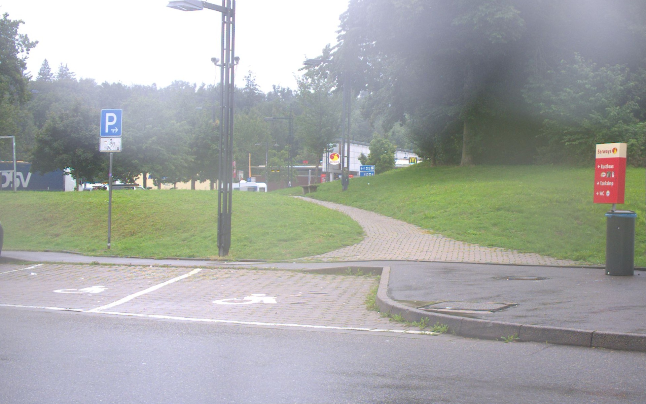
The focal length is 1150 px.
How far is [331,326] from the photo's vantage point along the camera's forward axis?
1293 centimetres

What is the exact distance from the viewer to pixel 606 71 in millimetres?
43299

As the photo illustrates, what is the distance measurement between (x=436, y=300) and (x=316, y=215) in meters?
13.6

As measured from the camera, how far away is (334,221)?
27.0 m

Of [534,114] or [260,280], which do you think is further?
[534,114]

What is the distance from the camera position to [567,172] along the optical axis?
39030 millimetres

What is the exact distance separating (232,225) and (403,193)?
55.2 feet

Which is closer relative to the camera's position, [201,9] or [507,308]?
[507,308]

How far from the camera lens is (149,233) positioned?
1087 inches

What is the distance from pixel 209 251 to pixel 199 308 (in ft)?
30.6

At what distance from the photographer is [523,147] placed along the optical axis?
4978 centimetres

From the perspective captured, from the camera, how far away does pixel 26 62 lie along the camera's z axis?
5412 centimetres

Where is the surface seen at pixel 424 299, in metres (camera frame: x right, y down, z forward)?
(1.30, 1.27, 14.50)

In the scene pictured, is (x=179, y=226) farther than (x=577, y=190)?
No

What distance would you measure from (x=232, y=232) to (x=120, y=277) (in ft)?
12.9

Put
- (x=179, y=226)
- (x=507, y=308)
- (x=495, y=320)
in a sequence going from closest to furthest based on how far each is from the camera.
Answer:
(x=495, y=320), (x=507, y=308), (x=179, y=226)

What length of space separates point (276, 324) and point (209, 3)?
10212mm

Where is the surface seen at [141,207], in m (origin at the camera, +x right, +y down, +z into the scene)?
(-4.64, 0.26, 29.81)

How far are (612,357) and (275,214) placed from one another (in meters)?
17.7

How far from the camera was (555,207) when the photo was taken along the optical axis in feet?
95.6

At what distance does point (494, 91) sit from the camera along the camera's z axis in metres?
45.5

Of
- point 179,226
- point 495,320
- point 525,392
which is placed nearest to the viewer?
point 525,392

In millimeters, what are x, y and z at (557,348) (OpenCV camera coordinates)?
(2219, 1409, 10836)
